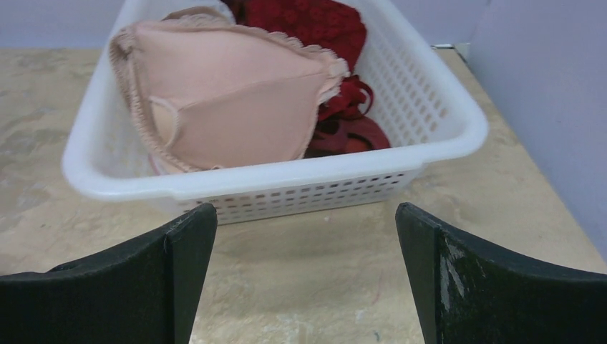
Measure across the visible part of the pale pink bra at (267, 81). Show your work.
Physical size ≈ 16.4 cm
Edges: (124, 97), (348, 72)
Apparent size = sqrt((348 - 124)^2 + (97 - 72)^2) = 225 px
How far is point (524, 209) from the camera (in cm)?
29.1
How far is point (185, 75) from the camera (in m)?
0.209
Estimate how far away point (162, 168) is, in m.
0.218
